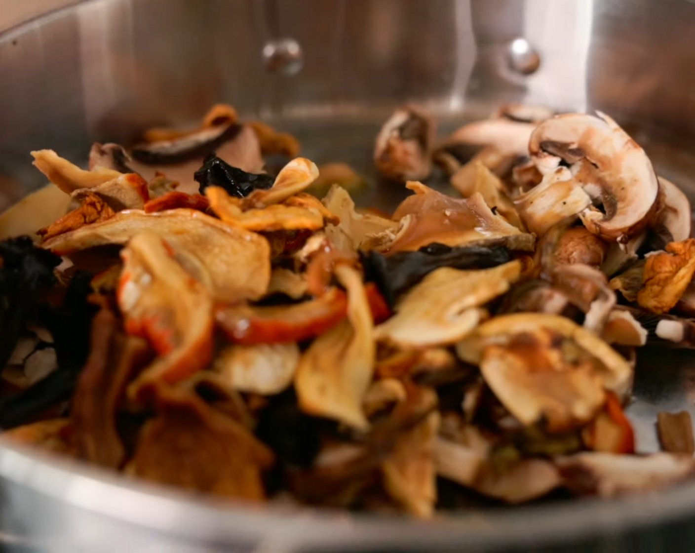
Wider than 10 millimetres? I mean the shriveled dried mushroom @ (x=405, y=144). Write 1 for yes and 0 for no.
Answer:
1
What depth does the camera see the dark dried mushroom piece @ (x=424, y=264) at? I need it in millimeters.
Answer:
295 millimetres from the camera.
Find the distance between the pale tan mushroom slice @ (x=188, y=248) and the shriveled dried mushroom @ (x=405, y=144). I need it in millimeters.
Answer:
approx 137 millimetres
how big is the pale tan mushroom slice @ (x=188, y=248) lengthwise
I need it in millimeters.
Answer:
I make the pale tan mushroom slice @ (x=188, y=248) about 61 millimetres.
